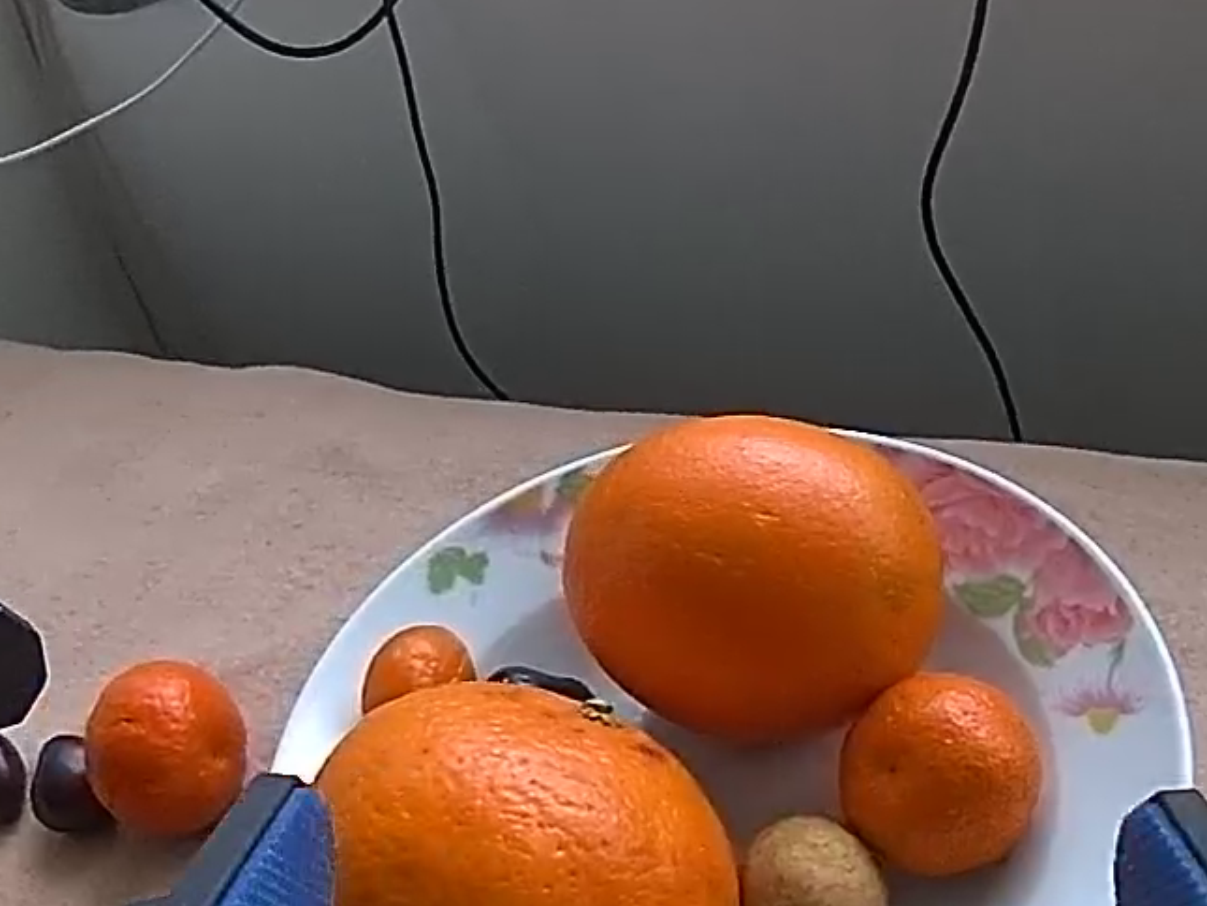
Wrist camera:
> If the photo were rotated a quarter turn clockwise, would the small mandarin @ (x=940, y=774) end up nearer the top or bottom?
Bottom.
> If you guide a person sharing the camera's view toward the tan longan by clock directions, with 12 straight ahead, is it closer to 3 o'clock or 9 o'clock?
3 o'clock.
